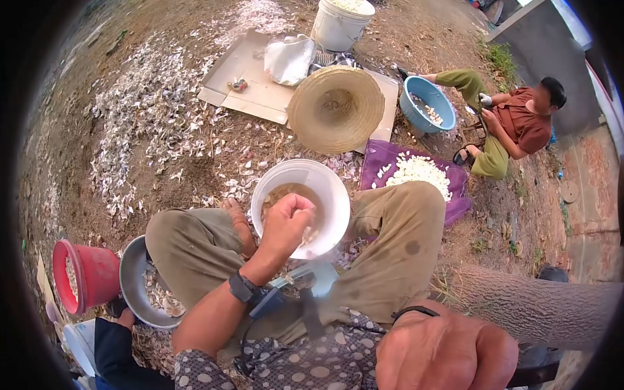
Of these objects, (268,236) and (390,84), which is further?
(390,84)

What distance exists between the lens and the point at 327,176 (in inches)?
23.51

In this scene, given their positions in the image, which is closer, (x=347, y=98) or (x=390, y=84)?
(x=347, y=98)

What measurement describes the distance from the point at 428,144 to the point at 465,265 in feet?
2.453

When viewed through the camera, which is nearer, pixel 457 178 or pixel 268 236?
pixel 268 236

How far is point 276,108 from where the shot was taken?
0.913 m

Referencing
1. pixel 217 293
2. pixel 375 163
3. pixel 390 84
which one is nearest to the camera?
pixel 217 293

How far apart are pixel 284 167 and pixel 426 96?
3.626 ft

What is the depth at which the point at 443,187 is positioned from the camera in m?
0.996

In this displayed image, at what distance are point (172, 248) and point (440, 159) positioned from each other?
1.342 meters

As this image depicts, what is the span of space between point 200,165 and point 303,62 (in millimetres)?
700

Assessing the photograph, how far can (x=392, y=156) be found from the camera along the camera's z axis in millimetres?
968

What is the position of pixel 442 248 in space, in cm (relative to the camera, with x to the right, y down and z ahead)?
(73.1, 29.7, 94.8)

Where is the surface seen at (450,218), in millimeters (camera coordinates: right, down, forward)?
(765, 128, 933)

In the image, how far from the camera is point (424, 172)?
98.2cm

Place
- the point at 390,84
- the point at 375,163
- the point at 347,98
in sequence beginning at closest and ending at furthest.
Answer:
1. the point at 347,98
2. the point at 375,163
3. the point at 390,84

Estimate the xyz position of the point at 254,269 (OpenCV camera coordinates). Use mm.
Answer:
(-88, 112, 286)

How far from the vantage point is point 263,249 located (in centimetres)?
30.0

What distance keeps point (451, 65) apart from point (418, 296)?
7.901 ft

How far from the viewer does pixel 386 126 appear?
0.969 meters

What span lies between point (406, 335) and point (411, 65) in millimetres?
1740

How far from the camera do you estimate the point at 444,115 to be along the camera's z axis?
3.267 ft

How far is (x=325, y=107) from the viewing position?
0.883m
